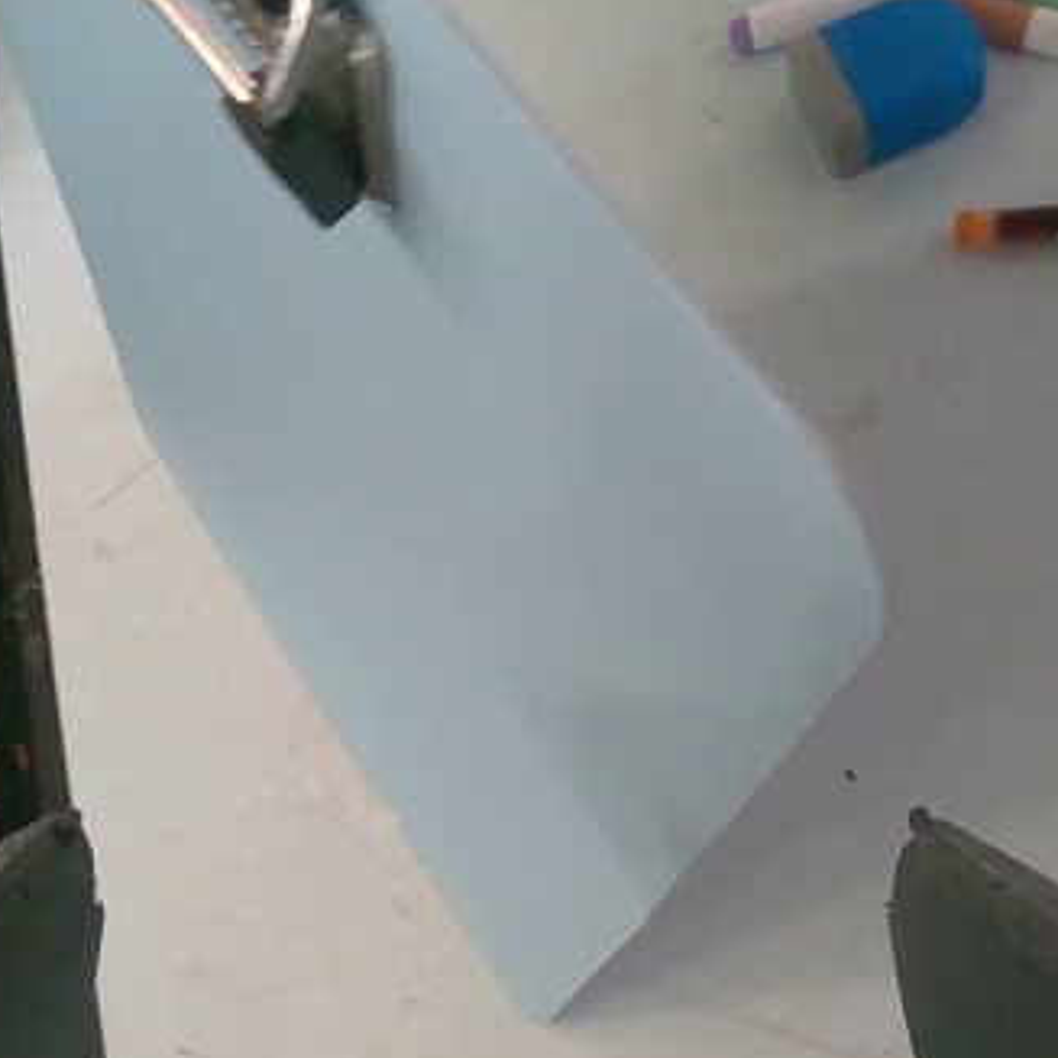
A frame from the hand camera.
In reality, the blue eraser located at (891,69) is 0.055 m wide.
